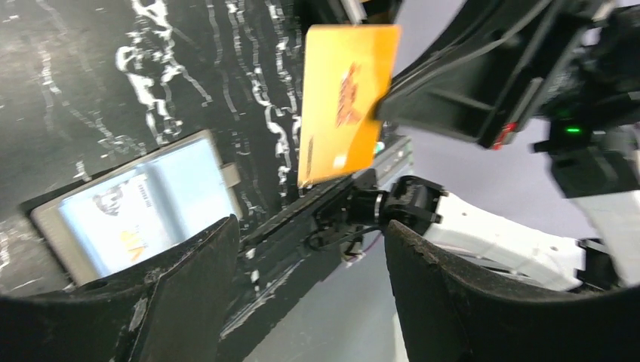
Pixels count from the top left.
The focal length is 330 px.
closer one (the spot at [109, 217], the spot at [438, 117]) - The spot at [438, 117]
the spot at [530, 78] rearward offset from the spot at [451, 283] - 11.6 centimeters
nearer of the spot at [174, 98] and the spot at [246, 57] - The spot at [174, 98]
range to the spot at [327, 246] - 50.6 centimeters
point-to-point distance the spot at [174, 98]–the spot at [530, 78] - 27.9 centimeters
